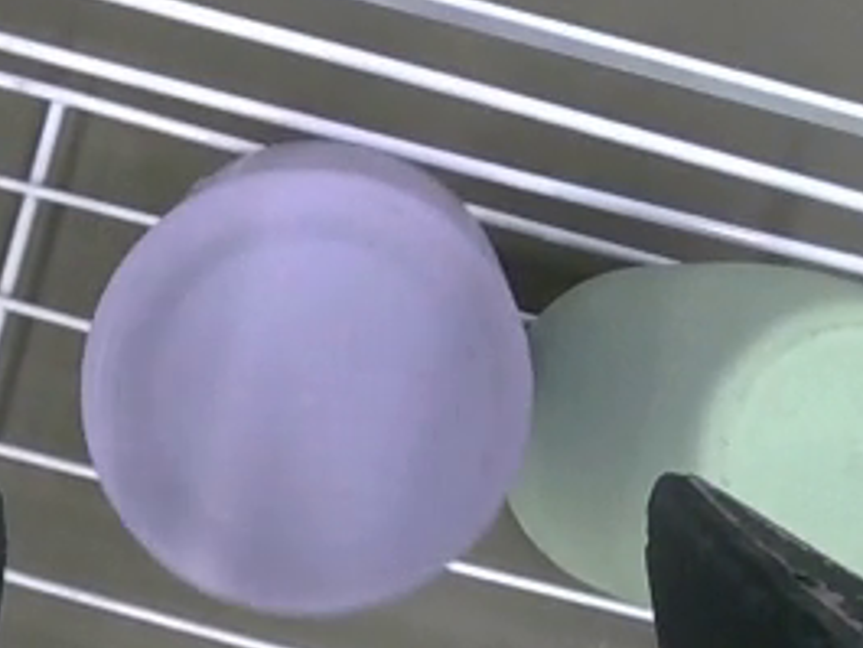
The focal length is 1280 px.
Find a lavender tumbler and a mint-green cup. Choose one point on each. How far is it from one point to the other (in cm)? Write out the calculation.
Lavender tumbler: pixel (307, 350), depth ≈ 16.8 cm
Mint-green cup: pixel (815, 398), depth ≈ 19.7 cm
Offset in the image plane ≈ 7.8 cm
Depth offset = 19.7 - 16.8 = 2.9 cm
Distance = √(offset in the image plane² + depth offset²) = √(7.8² + 2.9²) = 8.3 cm
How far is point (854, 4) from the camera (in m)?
0.324
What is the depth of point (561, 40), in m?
0.213
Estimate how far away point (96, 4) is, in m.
0.319
